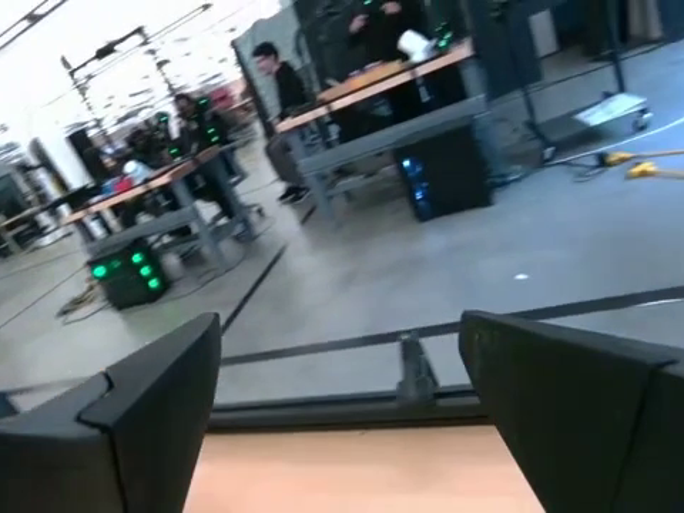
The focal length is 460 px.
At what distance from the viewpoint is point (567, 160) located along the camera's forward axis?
2823 millimetres

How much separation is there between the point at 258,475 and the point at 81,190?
4064 millimetres

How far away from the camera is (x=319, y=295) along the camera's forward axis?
8.345 ft

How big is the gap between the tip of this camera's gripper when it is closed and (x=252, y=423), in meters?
0.322

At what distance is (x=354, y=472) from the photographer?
321 mm

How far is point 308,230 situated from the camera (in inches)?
141.28

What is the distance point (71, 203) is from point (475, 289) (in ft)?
11.000

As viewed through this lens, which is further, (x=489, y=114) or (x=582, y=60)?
(x=582, y=60)

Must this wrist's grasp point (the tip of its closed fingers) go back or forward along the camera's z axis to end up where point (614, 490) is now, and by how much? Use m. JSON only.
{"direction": "back", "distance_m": 0.044}

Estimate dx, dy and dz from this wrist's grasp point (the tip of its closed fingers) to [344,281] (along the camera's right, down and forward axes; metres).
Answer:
(0.004, 0.120, 2.485)

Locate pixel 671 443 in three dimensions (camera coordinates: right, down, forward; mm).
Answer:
(38, 22, 56)

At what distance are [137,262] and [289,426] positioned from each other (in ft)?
11.254

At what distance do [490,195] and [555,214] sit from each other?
453 mm

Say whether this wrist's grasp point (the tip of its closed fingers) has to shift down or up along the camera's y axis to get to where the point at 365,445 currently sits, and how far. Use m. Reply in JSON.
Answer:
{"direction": "down", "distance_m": 0.119}

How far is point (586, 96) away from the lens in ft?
11.066

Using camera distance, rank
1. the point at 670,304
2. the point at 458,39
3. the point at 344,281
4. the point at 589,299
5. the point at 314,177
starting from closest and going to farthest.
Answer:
the point at 670,304
the point at 589,299
the point at 344,281
the point at 458,39
the point at 314,177

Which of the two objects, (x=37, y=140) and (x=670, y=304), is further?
(x=37, y=140)

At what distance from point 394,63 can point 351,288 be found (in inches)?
55.81

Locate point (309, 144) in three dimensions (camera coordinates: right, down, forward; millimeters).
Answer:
(-229, -777, 3207)

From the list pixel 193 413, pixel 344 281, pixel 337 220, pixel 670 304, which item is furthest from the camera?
pixel 337 220

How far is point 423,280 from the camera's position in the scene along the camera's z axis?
226.6 cm

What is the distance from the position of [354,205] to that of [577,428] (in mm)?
3603

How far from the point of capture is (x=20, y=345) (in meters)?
3.697

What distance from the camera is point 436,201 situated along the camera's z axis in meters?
2.804

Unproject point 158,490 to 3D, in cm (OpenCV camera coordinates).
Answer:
(-2.9, 3.7, 7.0)

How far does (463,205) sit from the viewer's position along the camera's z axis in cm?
276.7
